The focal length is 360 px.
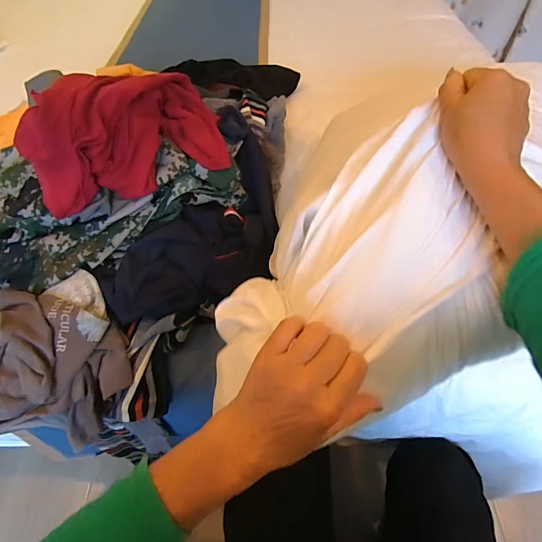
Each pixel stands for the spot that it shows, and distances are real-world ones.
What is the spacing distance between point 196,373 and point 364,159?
363mm

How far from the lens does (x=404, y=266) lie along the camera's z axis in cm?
32.3

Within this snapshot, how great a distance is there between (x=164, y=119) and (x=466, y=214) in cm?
41.6

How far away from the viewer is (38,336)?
0.456 meters

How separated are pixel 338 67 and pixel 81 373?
95.1cm

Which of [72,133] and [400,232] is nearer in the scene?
[400,232]

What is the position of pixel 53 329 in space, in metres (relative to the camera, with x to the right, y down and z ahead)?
(-0.295, 0.079, 0.463)

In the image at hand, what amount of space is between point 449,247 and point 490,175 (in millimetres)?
69

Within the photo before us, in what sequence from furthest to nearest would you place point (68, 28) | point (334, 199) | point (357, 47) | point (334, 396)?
point (68, 28)
point (357, 47)
point (334, 199)
point (334, 396)

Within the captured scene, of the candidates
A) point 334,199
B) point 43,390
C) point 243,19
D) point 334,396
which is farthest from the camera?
point 243,19

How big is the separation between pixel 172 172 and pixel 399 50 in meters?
0.804

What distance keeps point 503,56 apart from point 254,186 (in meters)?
1.948

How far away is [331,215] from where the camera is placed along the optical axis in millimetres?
363

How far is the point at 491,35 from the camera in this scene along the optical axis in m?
1.757

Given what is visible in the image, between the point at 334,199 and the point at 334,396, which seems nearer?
the point at 334,396

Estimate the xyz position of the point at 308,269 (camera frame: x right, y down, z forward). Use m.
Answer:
(0.036, -0.002, 0.360)

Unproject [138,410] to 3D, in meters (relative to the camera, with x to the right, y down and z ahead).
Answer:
(-0.183, 0.192, 0.484)

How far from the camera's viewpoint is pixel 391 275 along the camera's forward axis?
0.321 meters

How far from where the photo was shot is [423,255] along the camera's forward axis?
32.6 centimetres

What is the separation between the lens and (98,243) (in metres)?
0.516

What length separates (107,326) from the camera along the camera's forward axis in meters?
0.487

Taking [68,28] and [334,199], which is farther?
[68,28]

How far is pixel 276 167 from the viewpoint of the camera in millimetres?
697
